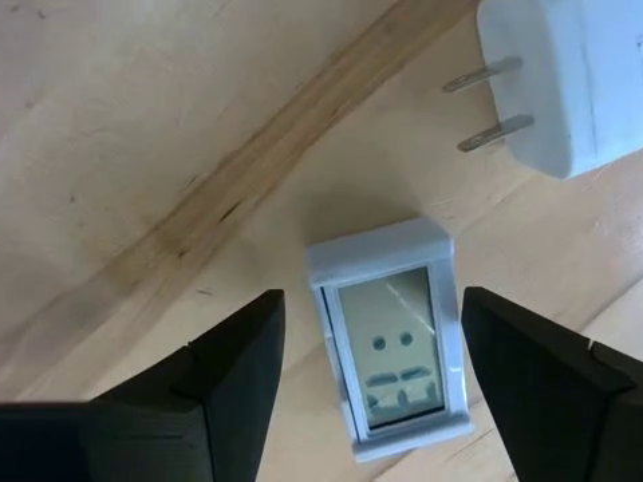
(1) Suppose the white plug block at pixel column 611, row 72 gets flicked horizontally so it crosses the whole picture before leaving. Does it go left or right?
Solution: left
(2) If this photo were rotated 90 degrees clockwise, would the white plug block at pixel column 611, row 72 end up nearer the bottom or top?
Solution: bottom
